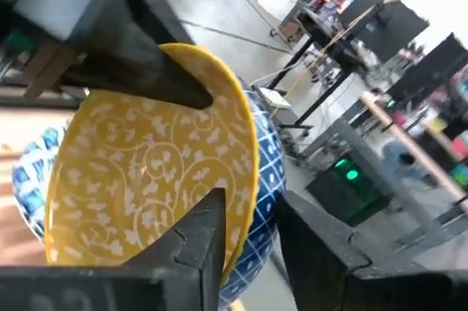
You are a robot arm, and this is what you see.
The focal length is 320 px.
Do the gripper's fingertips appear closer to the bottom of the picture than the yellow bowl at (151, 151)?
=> yes
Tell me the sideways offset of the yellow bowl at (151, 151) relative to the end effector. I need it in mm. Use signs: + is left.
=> +48
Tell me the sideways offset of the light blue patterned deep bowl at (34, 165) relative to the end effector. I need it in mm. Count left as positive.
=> +200
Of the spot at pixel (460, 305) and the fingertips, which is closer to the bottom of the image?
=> the spot at pixel (460, 305)
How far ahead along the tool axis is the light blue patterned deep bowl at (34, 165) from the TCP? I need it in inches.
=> 7.8
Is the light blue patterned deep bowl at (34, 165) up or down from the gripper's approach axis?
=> down
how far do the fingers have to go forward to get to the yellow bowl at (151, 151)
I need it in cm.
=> 6.0
